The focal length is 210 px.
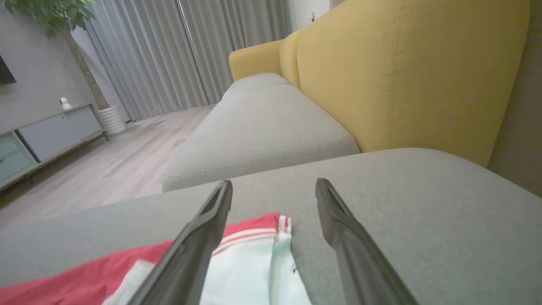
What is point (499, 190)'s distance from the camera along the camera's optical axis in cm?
25.0

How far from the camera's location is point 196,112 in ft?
10.135

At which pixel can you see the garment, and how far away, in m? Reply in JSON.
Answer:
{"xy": [254, 262], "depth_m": 0.187}

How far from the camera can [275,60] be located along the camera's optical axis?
2.466 m

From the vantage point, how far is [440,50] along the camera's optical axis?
0.377 metres

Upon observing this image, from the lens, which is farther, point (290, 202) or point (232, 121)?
point (232, 121)

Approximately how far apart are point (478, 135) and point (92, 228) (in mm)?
798

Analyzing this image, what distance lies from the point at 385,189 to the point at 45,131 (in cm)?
277.3

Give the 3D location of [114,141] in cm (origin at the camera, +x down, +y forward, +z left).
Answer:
(-35.2, 254.2, 193.2)

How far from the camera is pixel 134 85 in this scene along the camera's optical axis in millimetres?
3330

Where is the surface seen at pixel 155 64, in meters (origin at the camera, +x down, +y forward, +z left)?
(-1.648, 3.210, 1.811)

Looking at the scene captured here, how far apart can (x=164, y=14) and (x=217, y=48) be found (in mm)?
837

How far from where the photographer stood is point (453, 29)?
1.188 ft

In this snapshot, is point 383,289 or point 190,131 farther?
point 190,131

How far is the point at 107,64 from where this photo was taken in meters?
3.149

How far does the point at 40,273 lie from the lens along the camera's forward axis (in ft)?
0.818

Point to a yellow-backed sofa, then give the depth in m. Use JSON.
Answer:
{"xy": [402, 76], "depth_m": 0.411}

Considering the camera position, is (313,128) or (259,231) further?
(313,128)

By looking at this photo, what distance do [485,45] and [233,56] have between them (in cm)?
258.9
